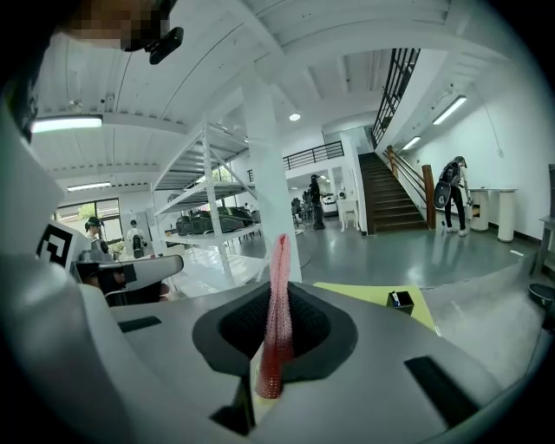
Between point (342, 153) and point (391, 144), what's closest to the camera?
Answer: point (391, 144)
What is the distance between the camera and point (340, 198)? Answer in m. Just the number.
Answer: 4.1
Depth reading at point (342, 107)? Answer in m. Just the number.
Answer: 4.6
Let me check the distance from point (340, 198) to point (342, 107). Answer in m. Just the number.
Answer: 4.4
